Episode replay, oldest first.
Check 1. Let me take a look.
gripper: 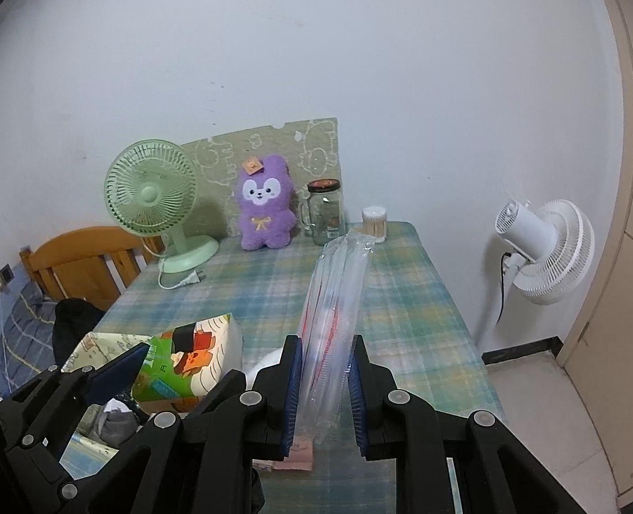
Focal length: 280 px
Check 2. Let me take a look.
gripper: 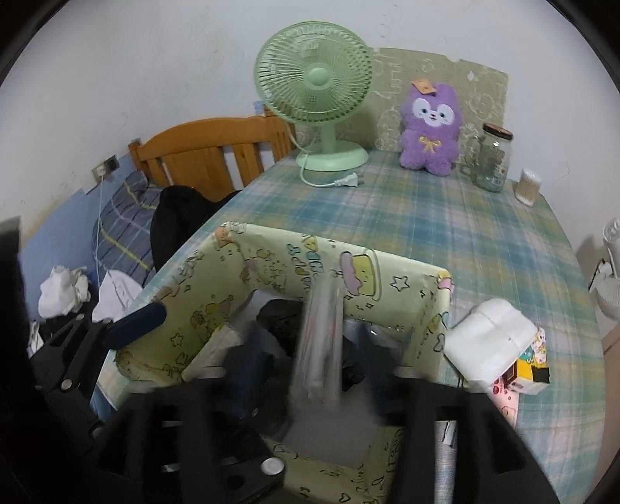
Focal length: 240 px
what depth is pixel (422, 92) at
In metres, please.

0.361 m.

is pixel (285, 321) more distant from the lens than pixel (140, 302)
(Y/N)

N.

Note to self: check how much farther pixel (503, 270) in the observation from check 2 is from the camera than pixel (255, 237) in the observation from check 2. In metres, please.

0.046 m.

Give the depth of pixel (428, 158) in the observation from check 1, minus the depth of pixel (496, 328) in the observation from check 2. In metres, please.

0.475 m.

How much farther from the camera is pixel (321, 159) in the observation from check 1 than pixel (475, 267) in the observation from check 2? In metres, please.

0.399 m.

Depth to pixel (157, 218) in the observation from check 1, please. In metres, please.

0.520 m.

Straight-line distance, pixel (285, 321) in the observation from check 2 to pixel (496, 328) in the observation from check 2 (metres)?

0.191 m.

